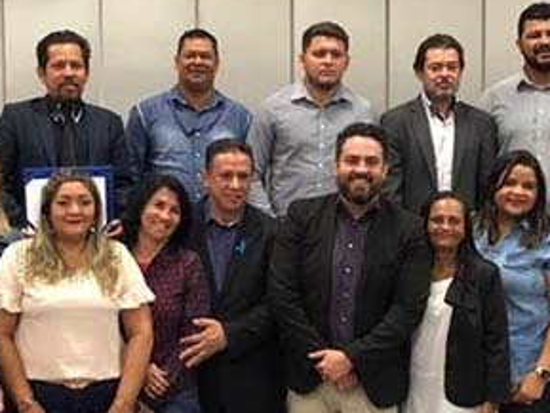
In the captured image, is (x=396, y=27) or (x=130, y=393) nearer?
(x=130, y=393)

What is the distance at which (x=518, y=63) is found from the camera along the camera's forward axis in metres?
6.64

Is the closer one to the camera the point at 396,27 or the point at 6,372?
the point at 6,372

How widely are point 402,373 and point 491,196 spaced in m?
0.65

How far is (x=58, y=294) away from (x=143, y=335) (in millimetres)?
287

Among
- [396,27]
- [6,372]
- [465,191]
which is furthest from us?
[396,27]

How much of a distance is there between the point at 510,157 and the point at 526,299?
1.52 feet

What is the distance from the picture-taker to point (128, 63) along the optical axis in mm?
6540

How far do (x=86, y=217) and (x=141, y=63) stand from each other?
10.9 feet

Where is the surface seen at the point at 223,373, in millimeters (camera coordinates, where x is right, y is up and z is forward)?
(-163, -525, 3586)

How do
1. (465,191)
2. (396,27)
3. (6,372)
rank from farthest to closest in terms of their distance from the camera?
(396,27) → (465,191) → (6,372)

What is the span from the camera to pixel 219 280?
3.63 meters

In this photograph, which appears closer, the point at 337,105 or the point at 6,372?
the point at 6,372

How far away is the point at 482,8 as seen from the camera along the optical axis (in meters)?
6.58

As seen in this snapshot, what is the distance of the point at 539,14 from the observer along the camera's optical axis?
416 cm

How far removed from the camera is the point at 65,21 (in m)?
6.48

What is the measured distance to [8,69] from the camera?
650 cm

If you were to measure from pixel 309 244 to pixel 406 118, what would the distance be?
77 centimetres

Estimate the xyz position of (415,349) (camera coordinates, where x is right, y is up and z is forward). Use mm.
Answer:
(444, -450, 3637)

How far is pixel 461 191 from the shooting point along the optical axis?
13.3 feet

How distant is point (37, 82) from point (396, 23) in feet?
6.97

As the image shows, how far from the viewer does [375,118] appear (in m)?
4.37

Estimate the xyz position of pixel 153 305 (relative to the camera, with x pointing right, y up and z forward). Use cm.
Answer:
(-38, -31, 352)
